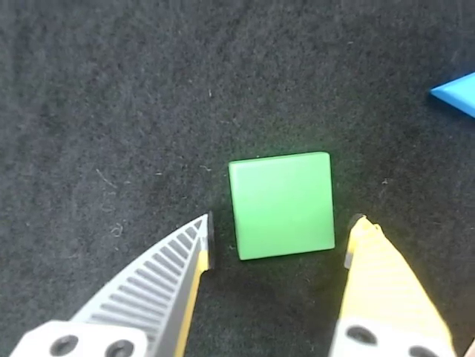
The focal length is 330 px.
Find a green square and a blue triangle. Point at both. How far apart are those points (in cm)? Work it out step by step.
Green square: at (281, 204), depth ~ 12.7 cm
Blue triangle: at (454, 94), depth ~ 12.8 cm
Gap across the image ~ 7.8 cm
Depth gap = 12.8 - 12.7 = 0.1 cm
Straight-line distance = sqrt(gap across the image**2 + depth gap**2) = sqrt(7.8**2 + 0.1**2) = 7.8 cm
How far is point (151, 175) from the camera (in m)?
0.132
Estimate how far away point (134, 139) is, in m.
0.130
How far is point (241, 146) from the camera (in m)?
0.133
